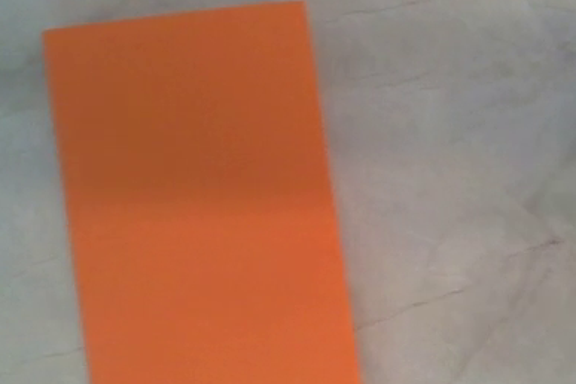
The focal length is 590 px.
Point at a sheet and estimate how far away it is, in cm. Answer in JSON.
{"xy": [203, 261], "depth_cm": 21.8}
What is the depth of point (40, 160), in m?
0.216
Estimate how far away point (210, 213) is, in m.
0.220
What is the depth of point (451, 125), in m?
0.241
